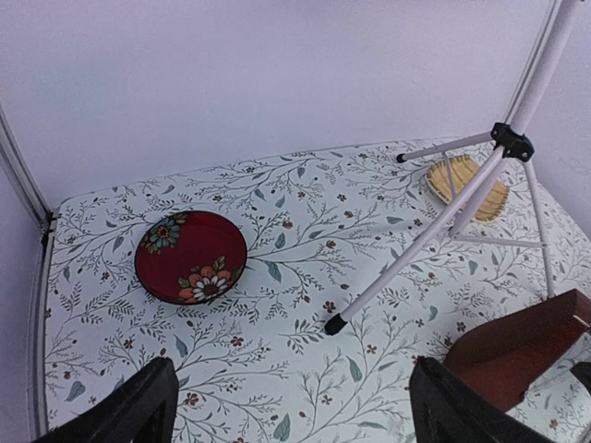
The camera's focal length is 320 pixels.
### Choose right or left: which side of the gripper is the metronome located at (517, 346) on in the image?
A. right
B. left
A

### Down or up in the picture: which way must the metronome located at (517, 346) go to end up at the tripod legs located at (434, 231)?
A. up
B. down
A

### What's the sideways direction that gets the gripper clear of the tripod legs located at (434, 231)?
A. right
B. left
B

